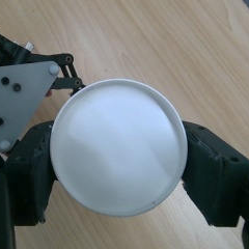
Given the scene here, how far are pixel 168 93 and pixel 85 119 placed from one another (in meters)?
0.268

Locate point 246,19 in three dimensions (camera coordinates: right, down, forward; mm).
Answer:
(187, -164, 374)

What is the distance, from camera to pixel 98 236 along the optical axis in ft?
0.983

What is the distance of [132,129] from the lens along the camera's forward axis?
91 millimetres

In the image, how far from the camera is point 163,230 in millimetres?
309

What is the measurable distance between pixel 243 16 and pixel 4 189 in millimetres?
425

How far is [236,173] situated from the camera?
0.245ft

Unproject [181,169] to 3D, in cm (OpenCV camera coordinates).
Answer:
(2.1, 1.7, 9.1)

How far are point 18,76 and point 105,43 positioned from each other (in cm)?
24.4

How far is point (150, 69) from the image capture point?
347mm

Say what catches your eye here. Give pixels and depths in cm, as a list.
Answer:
- daisy cup [117, 144]: 9.0 cm

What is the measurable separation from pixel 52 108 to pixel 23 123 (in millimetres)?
195

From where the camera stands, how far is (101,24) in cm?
35.3

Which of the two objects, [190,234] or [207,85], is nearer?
[190,234]

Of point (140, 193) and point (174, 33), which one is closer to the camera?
point (140, 193)

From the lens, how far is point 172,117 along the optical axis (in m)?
0.092

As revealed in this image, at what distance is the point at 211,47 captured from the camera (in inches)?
14.21

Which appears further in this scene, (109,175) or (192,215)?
(192,215)
